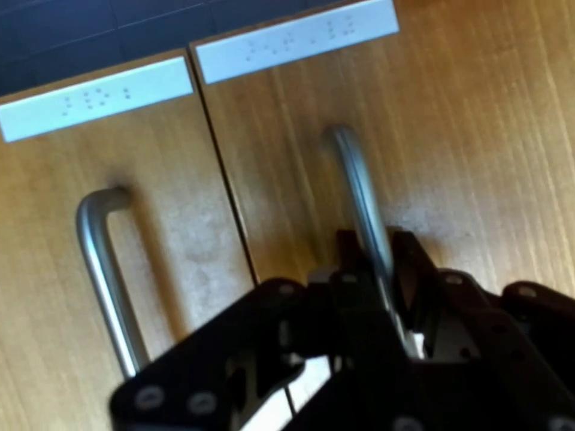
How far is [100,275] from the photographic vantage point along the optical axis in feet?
0.48

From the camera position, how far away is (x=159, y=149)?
0.584 feet

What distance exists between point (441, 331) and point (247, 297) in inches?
2.17

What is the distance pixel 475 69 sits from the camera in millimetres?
165

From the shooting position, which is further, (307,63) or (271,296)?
(307,63)

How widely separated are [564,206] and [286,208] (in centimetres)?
10.8

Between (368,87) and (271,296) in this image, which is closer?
(271,296)

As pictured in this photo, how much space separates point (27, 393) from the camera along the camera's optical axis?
0.18 meters

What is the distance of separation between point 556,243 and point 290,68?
0.407 ft

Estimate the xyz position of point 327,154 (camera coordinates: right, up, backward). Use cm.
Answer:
(1.5, 2.4, -17.0)

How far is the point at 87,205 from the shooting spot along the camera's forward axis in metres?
0.15

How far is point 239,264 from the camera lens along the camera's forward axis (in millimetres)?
180

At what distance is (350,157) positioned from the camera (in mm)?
142

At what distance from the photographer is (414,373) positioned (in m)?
0.08

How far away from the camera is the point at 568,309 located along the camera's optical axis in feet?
0.36

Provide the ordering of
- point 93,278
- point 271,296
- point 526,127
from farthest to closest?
point 526,127 → point 93,278 → point 271,296

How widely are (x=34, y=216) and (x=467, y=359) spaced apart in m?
0.17

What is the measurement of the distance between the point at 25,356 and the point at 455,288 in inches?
6.66

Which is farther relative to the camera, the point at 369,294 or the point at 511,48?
the point at 511,48

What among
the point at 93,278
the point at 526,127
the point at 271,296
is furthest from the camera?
the point at 526,127

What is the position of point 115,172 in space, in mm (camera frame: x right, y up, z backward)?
(-69, 17, -179)

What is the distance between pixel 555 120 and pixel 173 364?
16.1 centimetres

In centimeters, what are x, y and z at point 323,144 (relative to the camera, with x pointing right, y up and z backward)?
(1.4, 2.8, -17.0)
